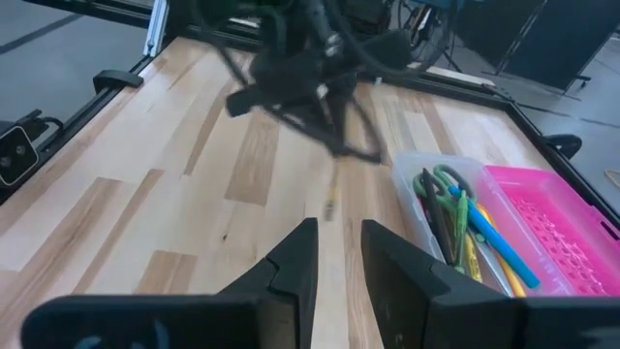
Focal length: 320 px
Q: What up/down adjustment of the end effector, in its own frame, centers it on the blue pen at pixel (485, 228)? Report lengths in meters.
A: For the arm to point straight at the blue pen at pixel (485, 228), its up/down shift in the gripper's frame is 0.123 m down.
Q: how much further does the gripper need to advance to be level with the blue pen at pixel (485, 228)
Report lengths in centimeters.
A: The remaining forward travel before the fingers are even with the blue pen at pixel (485, 228) is 21.7 cm.
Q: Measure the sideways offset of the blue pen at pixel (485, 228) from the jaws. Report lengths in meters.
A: In the left-right direction, the blue pen at pixel (485, 228) is displaced from the claw by 0.188 m right.
